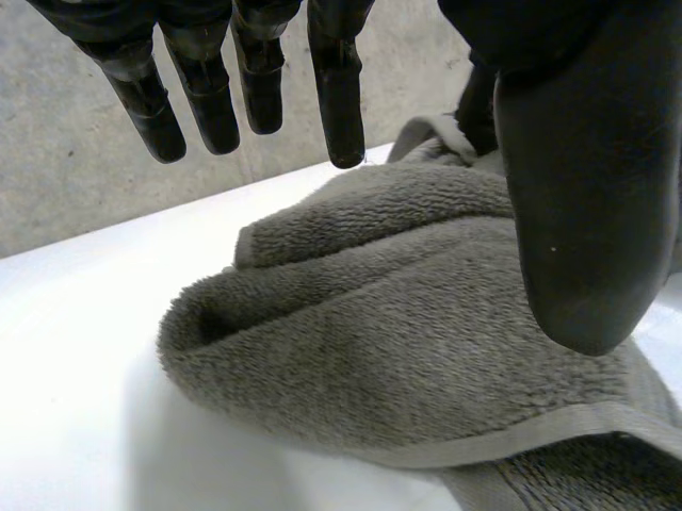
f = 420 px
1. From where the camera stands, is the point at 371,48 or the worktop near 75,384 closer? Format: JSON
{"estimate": "worktop near 75,384"}
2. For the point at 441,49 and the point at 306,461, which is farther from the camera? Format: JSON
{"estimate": "point at 441,49"}
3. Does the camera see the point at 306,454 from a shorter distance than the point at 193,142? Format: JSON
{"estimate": true}
